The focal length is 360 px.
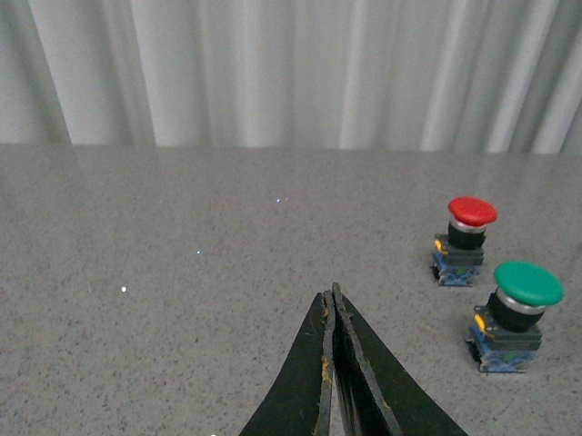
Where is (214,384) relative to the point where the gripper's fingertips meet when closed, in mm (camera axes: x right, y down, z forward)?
(-61, 88, 142)

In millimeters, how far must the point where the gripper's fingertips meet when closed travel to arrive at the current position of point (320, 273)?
245

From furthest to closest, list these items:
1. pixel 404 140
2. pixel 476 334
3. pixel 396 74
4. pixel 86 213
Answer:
pixel 404 140
pixel 396 74
pixel 86 213
pixel 476 334

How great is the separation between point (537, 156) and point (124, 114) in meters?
0.719

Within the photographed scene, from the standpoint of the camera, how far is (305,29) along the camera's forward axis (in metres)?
0.550

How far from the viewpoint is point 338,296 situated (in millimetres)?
95

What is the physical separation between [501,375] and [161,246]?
1.056 feet

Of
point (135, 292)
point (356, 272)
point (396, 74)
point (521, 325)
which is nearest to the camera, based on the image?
point (521, 325)

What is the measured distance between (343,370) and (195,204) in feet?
1.326

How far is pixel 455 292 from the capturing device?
1.064ft

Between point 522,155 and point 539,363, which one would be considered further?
point 522,155

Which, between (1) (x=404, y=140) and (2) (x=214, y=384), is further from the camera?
(1) (x=404, y=140)

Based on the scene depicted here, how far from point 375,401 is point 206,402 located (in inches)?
7.96

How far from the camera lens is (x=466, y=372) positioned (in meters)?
0.253

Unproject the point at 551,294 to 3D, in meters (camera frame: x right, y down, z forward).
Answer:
(0.156, 0.043, 0.215)

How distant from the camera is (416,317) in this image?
29.7 centimetres

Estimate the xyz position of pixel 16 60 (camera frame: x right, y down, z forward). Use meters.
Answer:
(-0.442, -0.263, 0.580)

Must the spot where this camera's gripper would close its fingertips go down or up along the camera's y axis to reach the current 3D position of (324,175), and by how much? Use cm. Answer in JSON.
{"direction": "up", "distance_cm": 9.2}

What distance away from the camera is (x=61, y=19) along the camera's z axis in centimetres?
53.2

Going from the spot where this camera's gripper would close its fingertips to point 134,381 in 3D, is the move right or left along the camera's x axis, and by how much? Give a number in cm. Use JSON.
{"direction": "left", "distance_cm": 11.6}

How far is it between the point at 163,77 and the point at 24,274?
0.367 m

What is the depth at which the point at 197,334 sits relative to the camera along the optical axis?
0.281 metres

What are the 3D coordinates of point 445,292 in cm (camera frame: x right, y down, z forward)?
(13.8, 6.2, 32.4)

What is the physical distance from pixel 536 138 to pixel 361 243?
466 mm

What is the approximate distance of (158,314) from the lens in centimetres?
29.8

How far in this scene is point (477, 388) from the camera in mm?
243

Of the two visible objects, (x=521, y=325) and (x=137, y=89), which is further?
(x=137, y=89)
